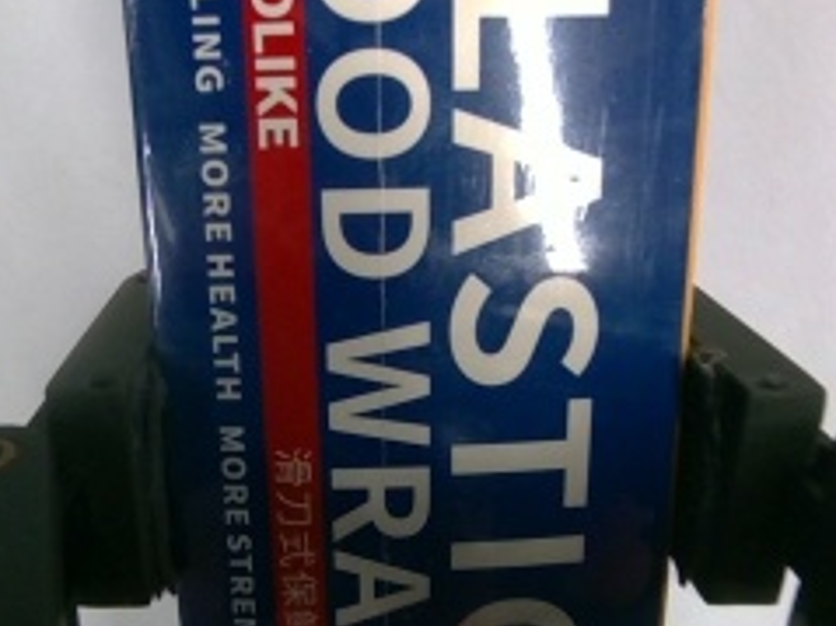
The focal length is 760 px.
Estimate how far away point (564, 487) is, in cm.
8.4
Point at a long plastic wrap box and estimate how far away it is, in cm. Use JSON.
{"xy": [414, 225], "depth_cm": 7.7}
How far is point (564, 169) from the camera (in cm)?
7.6
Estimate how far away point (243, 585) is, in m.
0.085
